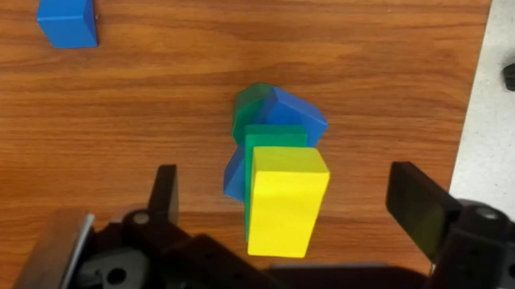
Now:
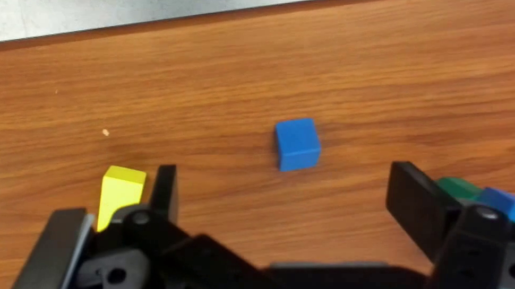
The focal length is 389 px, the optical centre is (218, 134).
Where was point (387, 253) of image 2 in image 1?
[190, 170]
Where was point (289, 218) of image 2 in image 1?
[71, 110]
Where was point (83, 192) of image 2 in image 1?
out of view
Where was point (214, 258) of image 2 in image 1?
on the gripper
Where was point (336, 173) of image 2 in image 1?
[125, 60]
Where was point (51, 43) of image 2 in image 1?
out of view
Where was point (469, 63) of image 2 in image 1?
out of view
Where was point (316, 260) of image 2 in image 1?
[106, 166]
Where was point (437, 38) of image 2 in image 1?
out of view
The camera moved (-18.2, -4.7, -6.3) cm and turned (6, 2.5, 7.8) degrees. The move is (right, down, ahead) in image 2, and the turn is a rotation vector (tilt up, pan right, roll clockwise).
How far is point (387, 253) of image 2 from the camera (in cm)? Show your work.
In image 1: (190, 170)
Lens distortion: small
Corrected for the turn = (190, 170) rotated by (-6, -2.5, -7.8) degrees = (180, 216)
Parallax in x = 180 - 387 = -207 px
Pixels from centre = 180 - 218 = -38 px
Depth = (focal length * move right - pixels from centre * move ahead) / parallax = (389 * (-18.2) - (-38) * (-6.3)) / (-207) = (-7079.8 - 239.4) / (-207) = -7319.2 / (-207) = 35.4 cm
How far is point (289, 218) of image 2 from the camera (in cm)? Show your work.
In image 1: (71, 110)
Lens distortion: small
Corrected for the turn = (71, 110) rotated by (-6, -2.5, -7.8) degrees = (52, 172)
Parallax in x = 52 - 289 = -237 px
Pixels from centre = 52 - 218 = -166 px
Depth = (focal length * move right - pixels from centre * move ahead) / parallax = (389 * (-18.2) - (-166) * (-6.3)) / (-237) = (-7079.8 - 1045.8) / (-237) = -8125.6 / (-237) = 34.3 cm
